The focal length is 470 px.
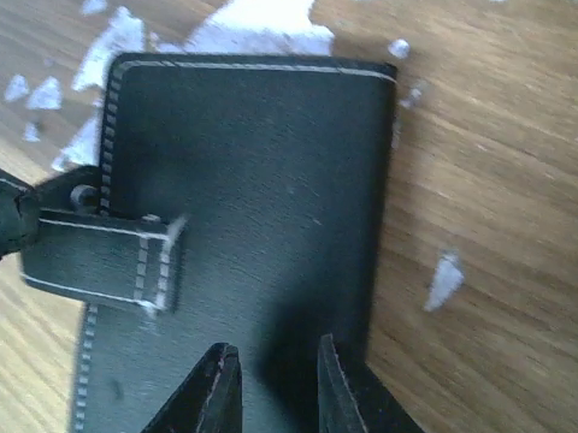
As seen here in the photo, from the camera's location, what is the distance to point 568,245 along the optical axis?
0.102 m

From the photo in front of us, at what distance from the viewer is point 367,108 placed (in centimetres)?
10.1

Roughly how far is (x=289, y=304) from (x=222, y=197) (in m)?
0.029

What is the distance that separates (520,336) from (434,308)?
1.9 centimetres

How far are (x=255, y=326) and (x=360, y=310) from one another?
0.93 inches

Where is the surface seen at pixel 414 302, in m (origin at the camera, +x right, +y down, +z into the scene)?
(0.030, 0.021, 0.115)

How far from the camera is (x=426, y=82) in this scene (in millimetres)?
116

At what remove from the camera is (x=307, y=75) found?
0.104 metres

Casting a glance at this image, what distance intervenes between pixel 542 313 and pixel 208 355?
0.237ft

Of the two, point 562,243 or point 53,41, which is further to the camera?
point 53,41

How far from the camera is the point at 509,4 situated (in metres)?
0.109

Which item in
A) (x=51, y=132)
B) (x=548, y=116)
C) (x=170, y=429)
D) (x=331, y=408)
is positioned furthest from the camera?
(x=51, y=132)

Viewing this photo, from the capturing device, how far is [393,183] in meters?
0.118

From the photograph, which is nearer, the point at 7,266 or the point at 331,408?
the point at 331,408

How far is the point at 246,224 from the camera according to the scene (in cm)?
10.7

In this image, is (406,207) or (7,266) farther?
(7,266)

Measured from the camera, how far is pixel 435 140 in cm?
11.4

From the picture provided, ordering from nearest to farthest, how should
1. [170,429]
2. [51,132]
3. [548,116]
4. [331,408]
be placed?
[170,429] → [331,408] → [548,116] → [51,132]

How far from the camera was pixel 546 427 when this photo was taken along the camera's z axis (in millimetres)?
102

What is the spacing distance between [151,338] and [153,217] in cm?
2.9

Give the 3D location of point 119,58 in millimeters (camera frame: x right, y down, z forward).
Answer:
(-43, -40, 117)

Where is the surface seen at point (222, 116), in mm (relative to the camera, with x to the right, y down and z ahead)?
(-16, -23, 109)
